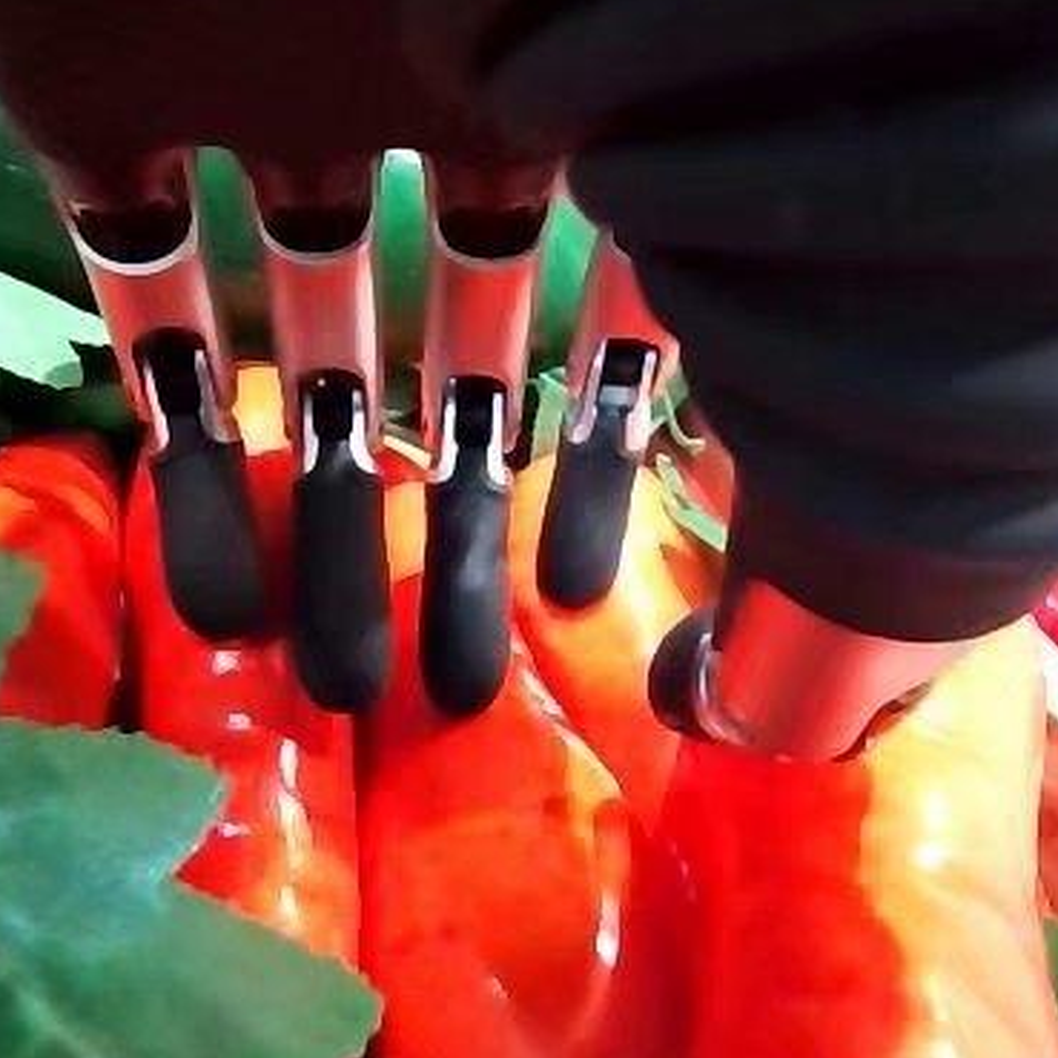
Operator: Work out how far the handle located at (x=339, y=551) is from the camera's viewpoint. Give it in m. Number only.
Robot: 0.11
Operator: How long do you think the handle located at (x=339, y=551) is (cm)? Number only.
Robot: 5
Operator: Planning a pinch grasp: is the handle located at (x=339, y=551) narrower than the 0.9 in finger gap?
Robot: yep
